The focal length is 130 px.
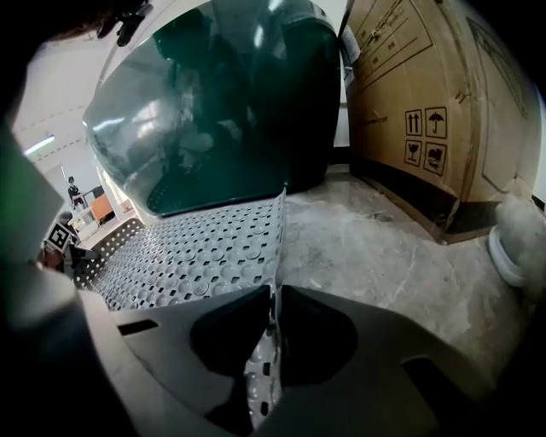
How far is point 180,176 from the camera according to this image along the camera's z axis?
0.32m

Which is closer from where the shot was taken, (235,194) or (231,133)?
(231,133)

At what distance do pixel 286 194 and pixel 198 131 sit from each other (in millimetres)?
278

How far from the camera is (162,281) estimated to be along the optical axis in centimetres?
14.9

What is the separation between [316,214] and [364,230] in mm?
94

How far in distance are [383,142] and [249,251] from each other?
0.37 metres

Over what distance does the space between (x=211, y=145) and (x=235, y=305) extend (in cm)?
33.4

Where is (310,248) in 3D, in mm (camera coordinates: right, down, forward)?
(47, 36, 170)

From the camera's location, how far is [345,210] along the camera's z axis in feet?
0.78

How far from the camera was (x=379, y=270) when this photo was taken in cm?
11.7

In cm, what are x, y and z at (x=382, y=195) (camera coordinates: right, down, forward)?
(26.5, -6.5, 26.3)

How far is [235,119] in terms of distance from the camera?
22.9 cm

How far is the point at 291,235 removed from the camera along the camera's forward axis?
20.1 cm

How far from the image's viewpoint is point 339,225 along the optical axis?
200 mm

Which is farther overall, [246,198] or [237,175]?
[246,198]

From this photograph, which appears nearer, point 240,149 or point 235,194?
point 240,149

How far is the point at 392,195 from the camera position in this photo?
0.758 ft
